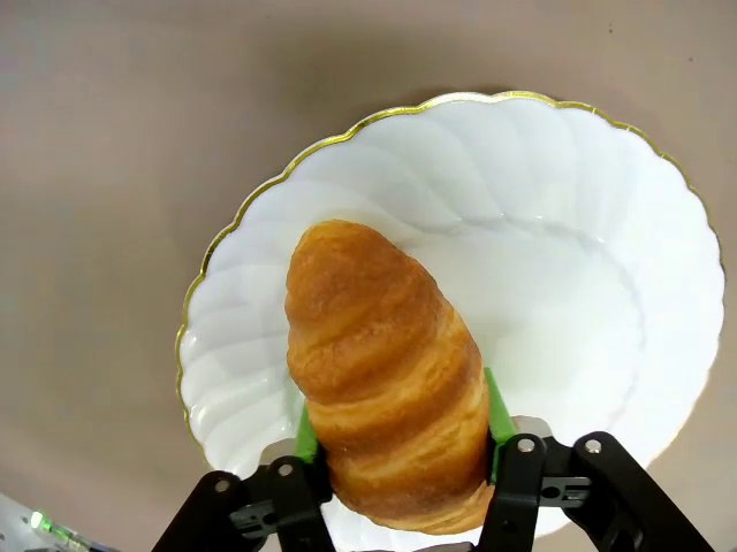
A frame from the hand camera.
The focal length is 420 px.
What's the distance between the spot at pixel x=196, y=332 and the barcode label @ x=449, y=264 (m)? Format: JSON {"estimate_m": null}
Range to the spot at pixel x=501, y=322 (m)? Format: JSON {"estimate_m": 0.133}
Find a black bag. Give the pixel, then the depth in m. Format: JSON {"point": null, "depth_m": null}
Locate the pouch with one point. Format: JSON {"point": null}
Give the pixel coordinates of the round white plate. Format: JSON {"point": [553, 230]}
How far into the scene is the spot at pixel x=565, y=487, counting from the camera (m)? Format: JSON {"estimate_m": 0.090}
